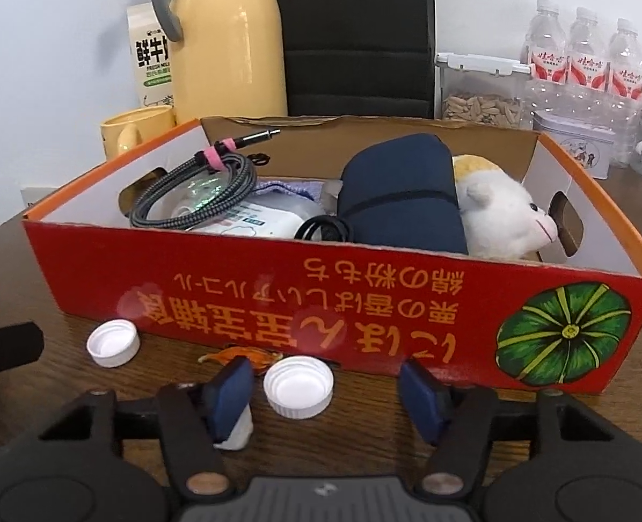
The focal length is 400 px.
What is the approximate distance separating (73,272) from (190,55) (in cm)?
29.4

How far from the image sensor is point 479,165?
0.806ft

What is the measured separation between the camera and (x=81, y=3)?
63.8 cm

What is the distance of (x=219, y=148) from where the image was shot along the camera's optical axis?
0.872 feet

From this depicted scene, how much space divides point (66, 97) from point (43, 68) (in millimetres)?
134

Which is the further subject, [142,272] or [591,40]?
[591,40]

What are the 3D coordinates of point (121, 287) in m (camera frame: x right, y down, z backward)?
(-0.103, 0.013, -0.188)

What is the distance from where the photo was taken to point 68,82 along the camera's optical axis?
29.95 inches

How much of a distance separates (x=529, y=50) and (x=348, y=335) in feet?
1.646

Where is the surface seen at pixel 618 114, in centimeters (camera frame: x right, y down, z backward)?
(41.7, -21.1, -41.9)

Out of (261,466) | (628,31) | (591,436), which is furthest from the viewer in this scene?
(628,31)

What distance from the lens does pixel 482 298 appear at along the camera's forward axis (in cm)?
13.8

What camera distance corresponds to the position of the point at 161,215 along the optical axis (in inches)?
10.14

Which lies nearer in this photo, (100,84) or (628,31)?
(628,31)

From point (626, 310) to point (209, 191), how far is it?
257 mm

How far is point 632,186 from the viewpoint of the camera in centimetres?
39.5

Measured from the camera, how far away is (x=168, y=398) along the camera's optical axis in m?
0.084

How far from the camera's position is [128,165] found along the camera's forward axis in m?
0.277

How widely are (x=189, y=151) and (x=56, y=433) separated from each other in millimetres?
325

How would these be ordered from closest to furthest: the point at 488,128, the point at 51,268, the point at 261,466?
1. the point at 261,466
2. the point at 51,268
3. the point at 488,128

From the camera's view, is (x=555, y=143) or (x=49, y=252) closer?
(x=49, y=252)

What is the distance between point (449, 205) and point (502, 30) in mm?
460

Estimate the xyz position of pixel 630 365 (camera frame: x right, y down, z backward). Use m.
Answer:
(0.168, 0.056, -0.163)
